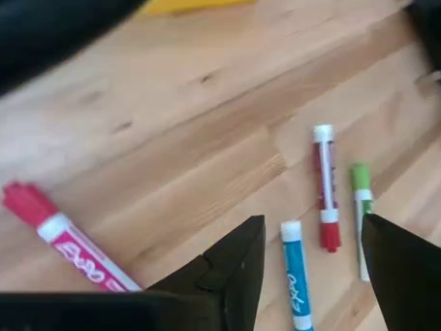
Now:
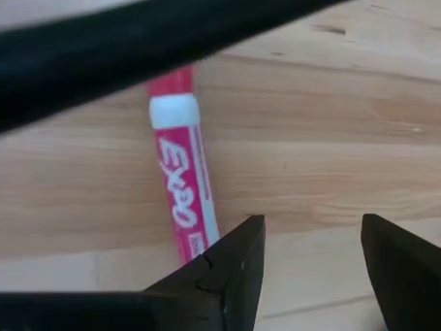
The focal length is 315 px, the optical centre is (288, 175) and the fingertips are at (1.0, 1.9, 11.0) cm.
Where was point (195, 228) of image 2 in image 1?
[106, 278]
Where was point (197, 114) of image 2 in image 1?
[67, 220]
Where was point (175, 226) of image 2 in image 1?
[95, 283]
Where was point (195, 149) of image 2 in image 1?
[78, 239]
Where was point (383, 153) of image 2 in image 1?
[206, 168]
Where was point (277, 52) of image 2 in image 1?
[99, 159]
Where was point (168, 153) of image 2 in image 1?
[65, 250]
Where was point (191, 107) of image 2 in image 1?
[61, 219]
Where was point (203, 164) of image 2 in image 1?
[88, 243]
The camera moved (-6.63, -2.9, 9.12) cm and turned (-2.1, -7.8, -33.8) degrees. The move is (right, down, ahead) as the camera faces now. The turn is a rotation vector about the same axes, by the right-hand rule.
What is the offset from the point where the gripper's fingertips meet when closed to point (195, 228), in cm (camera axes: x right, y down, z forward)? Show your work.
In image 1: (106, 278)
Lens distortion: small
Without the rotation = (106, 278) rotated by (2.1, 7.8, 33.8) degrees = (137, 162)
Disparity in y = 162 - 228 = -66 px
Pixels from centre = 162 - 175 = -13 px
Depth = (focal length * move down - pixels from centre * move ahead) / disparity = (315 * (-2.9) - (-13) * 9.12) / (-66) = (-913.5 - (-118.56)) / (-66) = -794.94 / (-66) = 12.0 cm
Right of the camera = (x - centre x) * depth / focal length = (195 - 288) * 12.0 / 315 = -3.5 cm
Down from the camera = (y - centre y) * depth / focal length = (228 - 175) * 12.0 / 315 = 2.0 cm
From the fingertips = (right, down, depth) - fingertips = (-3.5, 2.0, 12.0) - (1.0, 1.9, 11.0) = (-4.5, 0.1, 1.0) cm
Is that point where the fingertips would close? maybe
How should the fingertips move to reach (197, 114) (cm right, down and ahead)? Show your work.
In image 1: (67, 220)
Lens distortion: small
Without the rotation = (67, 220) rotated by (2.1, 7.8, 33.8) degrees = (138, 97)
Disparity in x = 138 - 197 = -59 px
Pixels from centre = 138 - 288 = -150 px
Depth = (focal length * move right - pixels from centre * move ahead) / disparity = (315 * (-6.63) - (-150) * 9.12) / (-59) = (-2088.45 - (-1368)) / (-59) = -720.45 / (-59) = 12.2 cm
Right of the camera = (x - centre x) * depth / focal length = (197 - 288) * 12.2 / 315 = -3.5 cm
Down from the camera = (y - centre y) * depth / focal length = (114 - 175) * 12.2 / 315 = -2.4 cm
From the fingertips = (right, down, depth) - fingertips = (-3.5, -2.4, 12.2) - (1.0, 1.9, 11.0) = (-4.5, -4.3, 1.2) cm
Is that point where the fingertips would close? no
